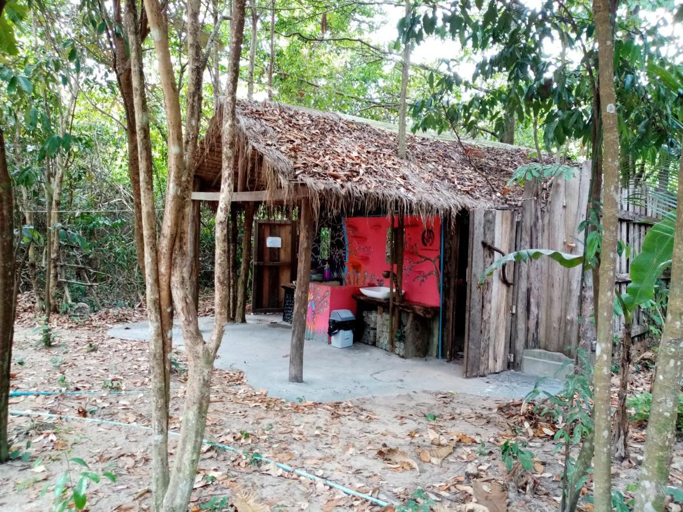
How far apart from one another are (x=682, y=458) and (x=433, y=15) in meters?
3.76

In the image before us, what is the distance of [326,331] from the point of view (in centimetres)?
760

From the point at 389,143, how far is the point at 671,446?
6606mm

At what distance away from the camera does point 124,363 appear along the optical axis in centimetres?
584

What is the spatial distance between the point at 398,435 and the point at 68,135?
3.53 m

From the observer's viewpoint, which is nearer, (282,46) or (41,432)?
(41,432)

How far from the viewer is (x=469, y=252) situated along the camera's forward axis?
5.73m

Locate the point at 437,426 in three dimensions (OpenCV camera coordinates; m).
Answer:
(0.88, 1.56, 4.20)

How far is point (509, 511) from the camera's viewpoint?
2.80 m

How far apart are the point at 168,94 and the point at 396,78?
487 inches

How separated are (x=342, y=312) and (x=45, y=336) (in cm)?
424

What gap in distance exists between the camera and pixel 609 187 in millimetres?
1738

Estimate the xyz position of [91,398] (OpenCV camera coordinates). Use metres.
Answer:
(-2.44, 1.40, 4.50)

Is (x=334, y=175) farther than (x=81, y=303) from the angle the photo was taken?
No

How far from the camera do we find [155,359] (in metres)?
2.25

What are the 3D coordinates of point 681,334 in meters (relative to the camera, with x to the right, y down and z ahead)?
(1.03, 0.24, 1.40)

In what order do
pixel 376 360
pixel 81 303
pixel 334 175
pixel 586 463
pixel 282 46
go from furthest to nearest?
1. pixel 282 46
2. pixel 81 303
3. pixel 376 360
4. pixel 334 175
5. pixel 586 463

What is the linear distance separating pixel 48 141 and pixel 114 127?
8.92 meters

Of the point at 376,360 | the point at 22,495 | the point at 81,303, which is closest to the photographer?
the point at 22,495

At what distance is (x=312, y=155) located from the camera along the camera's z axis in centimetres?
576

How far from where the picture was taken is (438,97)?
4016 millimetres

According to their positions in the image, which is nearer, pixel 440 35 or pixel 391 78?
pixel 440 35

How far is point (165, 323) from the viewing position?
89.2 inches
